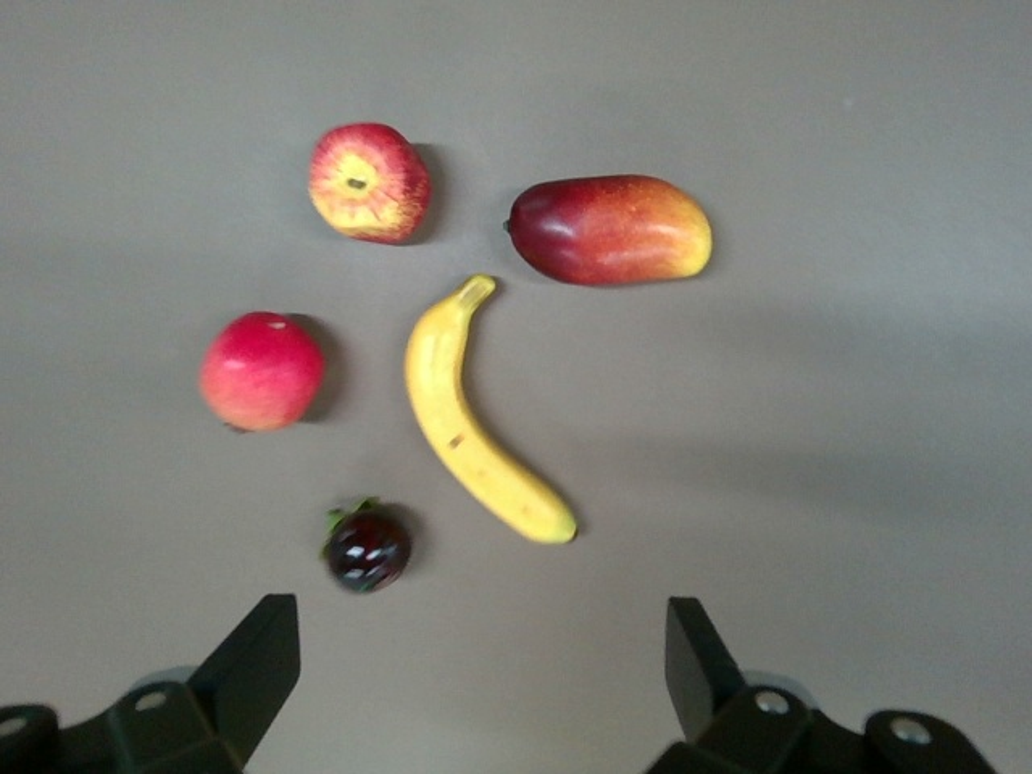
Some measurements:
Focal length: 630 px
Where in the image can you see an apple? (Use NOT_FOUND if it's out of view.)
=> 371,181
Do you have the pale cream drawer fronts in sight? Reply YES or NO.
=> NO
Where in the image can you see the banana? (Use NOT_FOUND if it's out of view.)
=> 444,403
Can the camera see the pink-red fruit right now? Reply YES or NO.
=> YES
